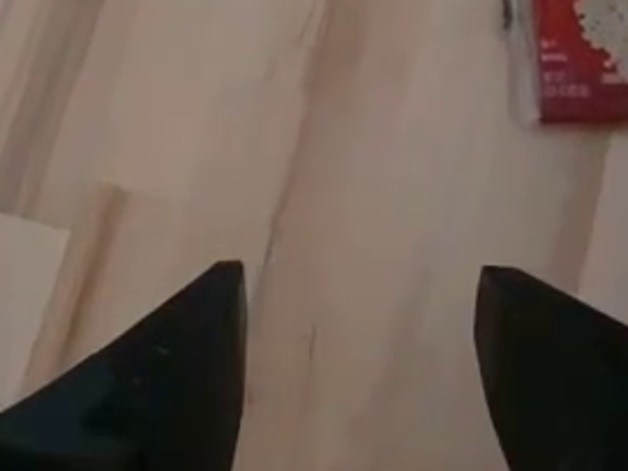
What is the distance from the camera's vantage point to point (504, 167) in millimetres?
341

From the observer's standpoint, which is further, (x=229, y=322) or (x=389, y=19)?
(x=389, y=19)

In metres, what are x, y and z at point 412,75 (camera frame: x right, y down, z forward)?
(0.046, -0.076, 0.349)

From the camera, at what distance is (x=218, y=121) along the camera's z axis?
354mm

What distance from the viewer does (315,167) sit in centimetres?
34.8

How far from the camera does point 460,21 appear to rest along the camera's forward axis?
350 mm

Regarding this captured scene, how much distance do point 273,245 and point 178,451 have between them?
27.5cm

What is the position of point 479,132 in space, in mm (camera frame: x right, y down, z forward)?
(76, -47, 344)

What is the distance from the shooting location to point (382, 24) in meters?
0.353

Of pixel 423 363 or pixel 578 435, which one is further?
pixel 423 363

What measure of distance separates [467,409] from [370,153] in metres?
0.121

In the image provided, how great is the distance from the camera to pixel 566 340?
0.083m

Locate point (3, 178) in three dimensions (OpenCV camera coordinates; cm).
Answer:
(-15.1, -2.7, 35.9)

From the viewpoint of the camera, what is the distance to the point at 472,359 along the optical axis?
333mm

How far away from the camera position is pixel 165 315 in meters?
0.085

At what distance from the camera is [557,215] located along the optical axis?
0.337 metres

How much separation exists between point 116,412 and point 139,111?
310 millimetres

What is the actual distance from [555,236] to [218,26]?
0.614 ft

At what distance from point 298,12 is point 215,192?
9.7 cm

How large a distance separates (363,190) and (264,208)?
4.7 centimetres

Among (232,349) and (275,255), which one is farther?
(275,255)
